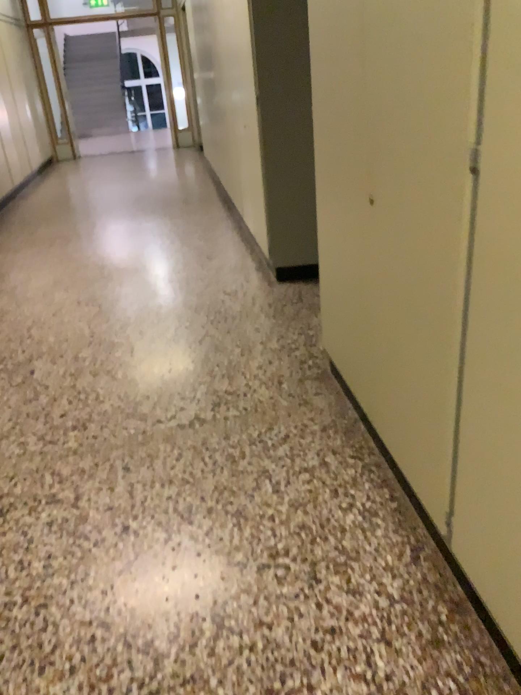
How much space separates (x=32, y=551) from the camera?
1902 mm

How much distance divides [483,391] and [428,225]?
416mm

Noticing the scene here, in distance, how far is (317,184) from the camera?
2.11 metres

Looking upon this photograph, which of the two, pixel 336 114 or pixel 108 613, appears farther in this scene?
pixel 336 114

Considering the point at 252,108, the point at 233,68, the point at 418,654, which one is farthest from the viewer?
the point at 233,68

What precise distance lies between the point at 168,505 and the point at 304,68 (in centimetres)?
248

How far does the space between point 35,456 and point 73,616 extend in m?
0.89

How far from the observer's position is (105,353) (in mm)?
3215

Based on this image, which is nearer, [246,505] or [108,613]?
[108,613]

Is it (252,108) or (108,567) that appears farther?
(252,108)

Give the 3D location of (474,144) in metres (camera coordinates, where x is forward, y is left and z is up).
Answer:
(1.11, -0.41, 0.37)

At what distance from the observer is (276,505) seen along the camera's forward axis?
6.51 ft

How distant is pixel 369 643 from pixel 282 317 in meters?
2.14

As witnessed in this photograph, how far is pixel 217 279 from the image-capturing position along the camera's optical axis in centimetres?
411

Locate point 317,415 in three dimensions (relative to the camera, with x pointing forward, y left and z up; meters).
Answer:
(2.46, -0.25, -0.32)

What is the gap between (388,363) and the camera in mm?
1855

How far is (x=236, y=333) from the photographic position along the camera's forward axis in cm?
327

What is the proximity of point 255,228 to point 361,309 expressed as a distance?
226cm

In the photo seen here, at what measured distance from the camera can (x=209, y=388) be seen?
276 centimetres

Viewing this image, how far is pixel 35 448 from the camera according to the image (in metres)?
2.45

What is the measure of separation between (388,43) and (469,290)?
699 mm

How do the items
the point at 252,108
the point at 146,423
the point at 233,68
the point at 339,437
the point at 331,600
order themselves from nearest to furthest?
the point at 331,600 → the point at 339,437 → the point at 146,423 → the point at 252,108 → the point at 233,68

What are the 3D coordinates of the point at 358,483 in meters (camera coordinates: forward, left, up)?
(2.05, -0.35, -0.50)
